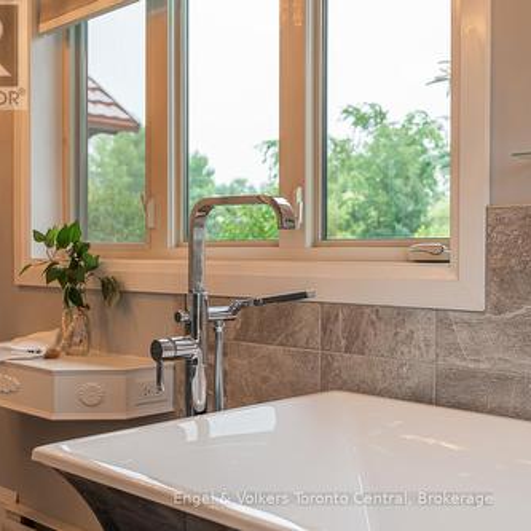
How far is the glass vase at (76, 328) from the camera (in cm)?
251.6
